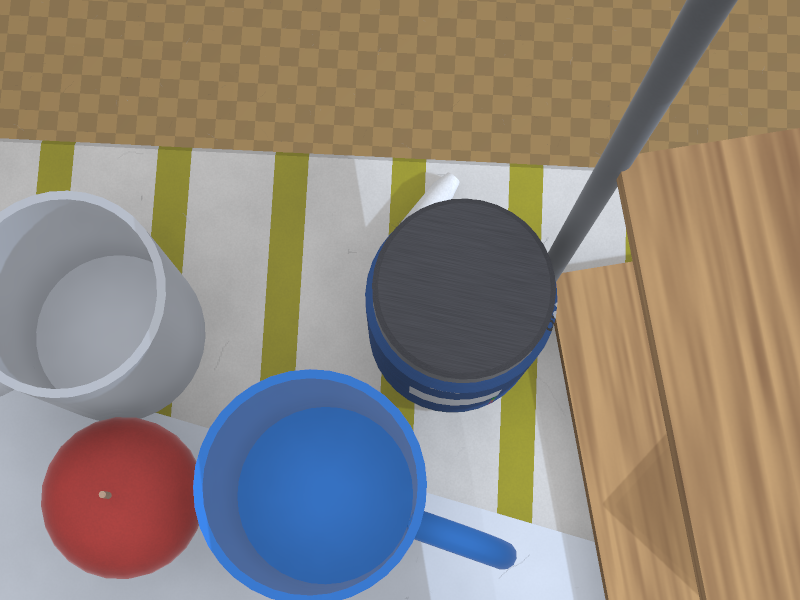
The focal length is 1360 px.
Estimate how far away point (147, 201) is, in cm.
56.2
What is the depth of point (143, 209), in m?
0.561
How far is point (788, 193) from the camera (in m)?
0.375
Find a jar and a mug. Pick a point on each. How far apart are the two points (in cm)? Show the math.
Jar: pixel (459, 304), depth: about 45.2 cm
Mug: pixel (320, 490), depth: about 53.7 cm
Gap across the image: about 9.0 cm
Depth gap = 53.7 - 45.2 = 8.5 cm
Distance = sqrt(gap across the image^2 + depth gap^2) = sqrt(9.0^2 + 8.5^2) = 12.4 cm
